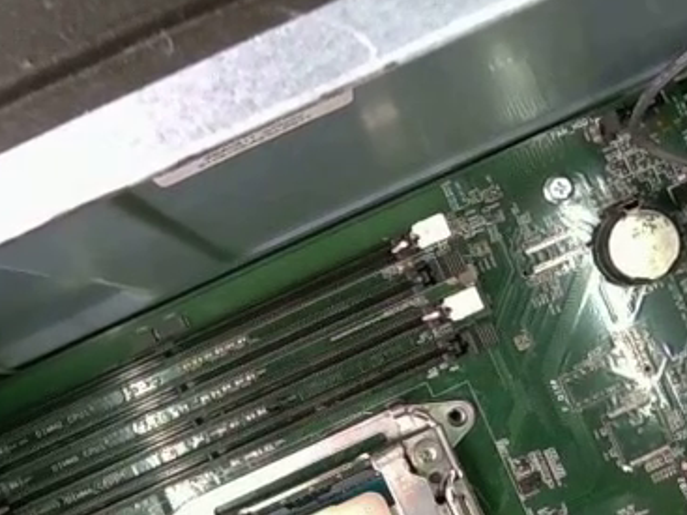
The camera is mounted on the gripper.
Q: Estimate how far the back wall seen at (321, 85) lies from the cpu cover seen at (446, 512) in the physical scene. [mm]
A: They're about 161 millimetres apart.
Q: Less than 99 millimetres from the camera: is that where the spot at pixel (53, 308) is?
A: no
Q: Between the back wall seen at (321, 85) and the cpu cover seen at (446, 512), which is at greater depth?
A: It's the cpu cover.
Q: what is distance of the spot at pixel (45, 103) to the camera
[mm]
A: About 61 millimetres.
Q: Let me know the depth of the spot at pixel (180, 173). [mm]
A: Depth: 106 millimetres.
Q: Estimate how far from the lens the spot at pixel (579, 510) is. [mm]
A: Maybe 203 millimetres.
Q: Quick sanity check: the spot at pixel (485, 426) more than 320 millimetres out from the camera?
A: no
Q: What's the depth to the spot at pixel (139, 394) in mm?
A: It's roughly 205 millimetres from the lens.
